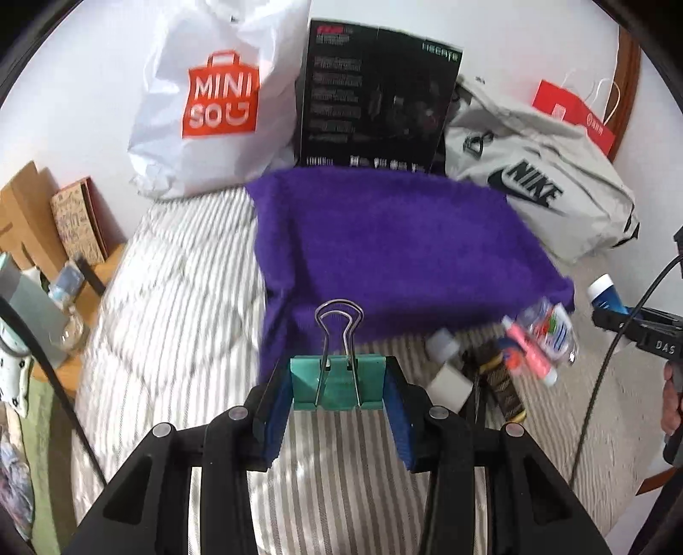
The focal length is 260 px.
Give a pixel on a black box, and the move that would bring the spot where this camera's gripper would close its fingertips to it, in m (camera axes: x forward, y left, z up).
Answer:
(376, 93), offset (0.141, -0.052, 0.306)

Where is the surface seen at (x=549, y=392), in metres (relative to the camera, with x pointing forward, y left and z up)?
(0.180, -0.207, -0.094)

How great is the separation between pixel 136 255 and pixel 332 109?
309 millimetres

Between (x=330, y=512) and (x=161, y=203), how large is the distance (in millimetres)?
406

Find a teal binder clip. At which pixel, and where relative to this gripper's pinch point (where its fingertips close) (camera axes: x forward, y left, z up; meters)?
(339, 384), offset (-0.020, -0.001, -0.004)

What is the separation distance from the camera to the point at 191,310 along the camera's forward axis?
205 mm

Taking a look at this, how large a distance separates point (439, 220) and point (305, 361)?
273 millimetres

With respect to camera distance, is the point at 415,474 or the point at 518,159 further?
the point at 518,159

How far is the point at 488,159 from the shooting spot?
0.315 meters

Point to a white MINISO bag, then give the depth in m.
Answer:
(214, 102), 0.200 m

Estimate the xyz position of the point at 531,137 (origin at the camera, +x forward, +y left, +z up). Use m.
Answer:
(0.272, -0.308, 0.251)

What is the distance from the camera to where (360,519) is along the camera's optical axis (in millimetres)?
122

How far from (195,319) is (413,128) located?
1.221 ft

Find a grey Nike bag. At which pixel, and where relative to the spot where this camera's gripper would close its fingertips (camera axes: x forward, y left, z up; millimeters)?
(538, 187), offset (150, -300, 197)

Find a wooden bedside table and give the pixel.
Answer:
(65, 371)

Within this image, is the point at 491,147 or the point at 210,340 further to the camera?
the point at 491,147

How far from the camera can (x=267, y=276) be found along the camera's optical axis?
182 millimetres

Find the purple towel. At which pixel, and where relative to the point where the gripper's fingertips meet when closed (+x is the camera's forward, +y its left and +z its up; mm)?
(396,248), offset (135, -62, 84)

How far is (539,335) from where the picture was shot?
18.7 centimetres

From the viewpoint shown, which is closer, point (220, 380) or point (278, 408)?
point (278, 408)

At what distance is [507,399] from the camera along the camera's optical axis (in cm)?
16.3

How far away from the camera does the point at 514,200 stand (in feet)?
1.039

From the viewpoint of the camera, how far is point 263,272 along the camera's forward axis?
186 mm
